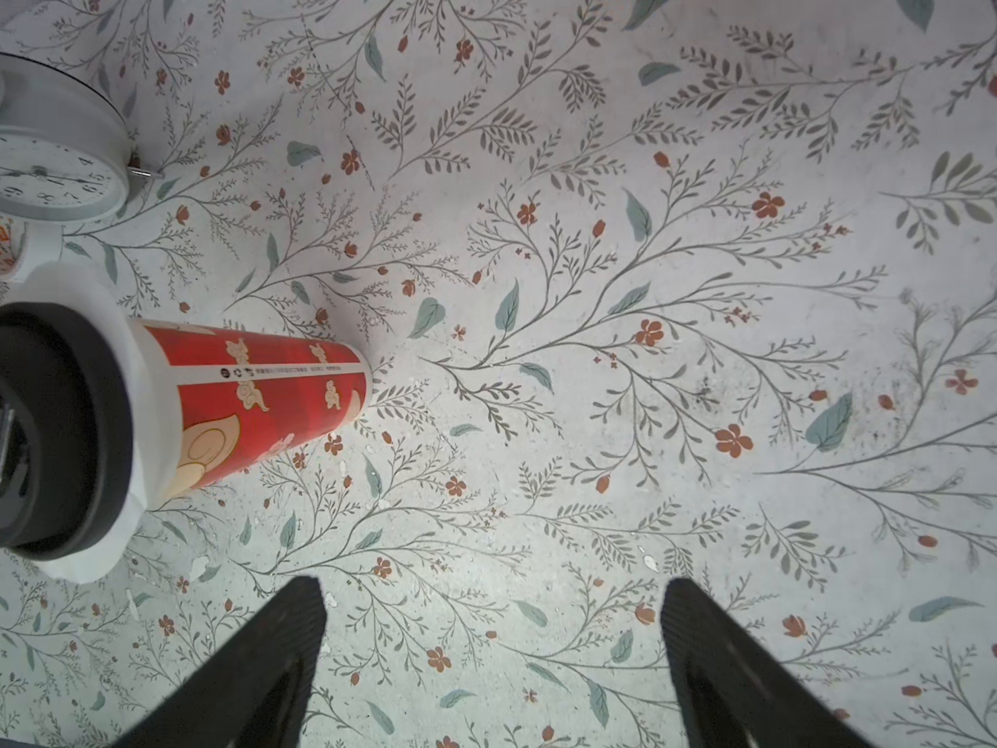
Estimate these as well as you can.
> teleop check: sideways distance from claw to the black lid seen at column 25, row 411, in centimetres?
15.0 cm to the left
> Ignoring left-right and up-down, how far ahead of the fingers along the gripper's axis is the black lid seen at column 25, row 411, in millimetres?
49 mm
